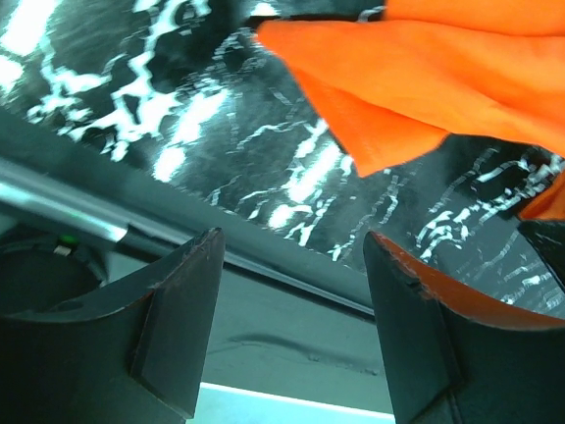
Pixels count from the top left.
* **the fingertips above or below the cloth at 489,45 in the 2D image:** Below.
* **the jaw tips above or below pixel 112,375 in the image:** Above.
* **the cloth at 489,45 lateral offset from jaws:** 11.2 centimetres to the right.
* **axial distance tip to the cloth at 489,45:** 12.6 centimetres.
